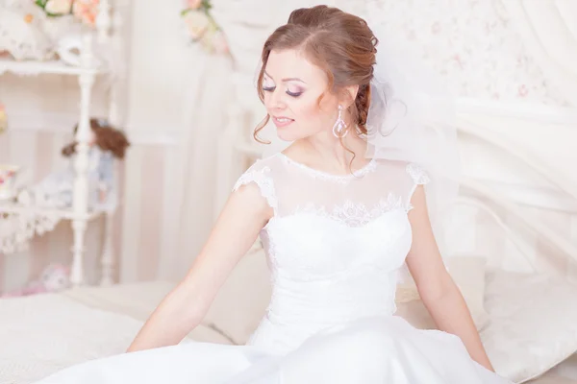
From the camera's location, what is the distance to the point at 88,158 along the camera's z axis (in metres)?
3.55

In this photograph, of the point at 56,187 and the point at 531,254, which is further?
the point at 56,187

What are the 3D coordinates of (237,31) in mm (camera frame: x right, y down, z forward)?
(-203, -637, 3385)

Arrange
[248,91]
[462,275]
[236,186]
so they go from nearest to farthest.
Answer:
[236,186]
[462,275]
[248,91]

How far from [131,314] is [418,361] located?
1364mm

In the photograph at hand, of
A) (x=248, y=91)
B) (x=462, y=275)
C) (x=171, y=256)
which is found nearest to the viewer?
(x=462, y=275)

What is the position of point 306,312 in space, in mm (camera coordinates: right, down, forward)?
(37, 250, 1774)

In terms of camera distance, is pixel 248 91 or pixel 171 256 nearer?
pixel 248 91

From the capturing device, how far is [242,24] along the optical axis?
11.0ft

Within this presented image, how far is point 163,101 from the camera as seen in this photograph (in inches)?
153

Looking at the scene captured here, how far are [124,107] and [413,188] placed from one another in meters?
2.29

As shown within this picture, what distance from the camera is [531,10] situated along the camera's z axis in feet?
7.95

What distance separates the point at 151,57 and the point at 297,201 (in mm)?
2250

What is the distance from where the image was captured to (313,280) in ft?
5.84

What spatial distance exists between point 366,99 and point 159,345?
2.27 feet

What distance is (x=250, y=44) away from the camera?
11.0 feet

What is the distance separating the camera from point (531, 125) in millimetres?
2488

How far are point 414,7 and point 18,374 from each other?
1.69 meters

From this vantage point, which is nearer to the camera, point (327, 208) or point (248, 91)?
point (327, 208)

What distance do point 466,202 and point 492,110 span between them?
285 mm

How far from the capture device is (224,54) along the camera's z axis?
11.9 feet

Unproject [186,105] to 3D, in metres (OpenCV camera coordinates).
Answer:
(-0.45, -0.38, 3.77)

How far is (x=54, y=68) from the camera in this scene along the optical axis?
3436mm
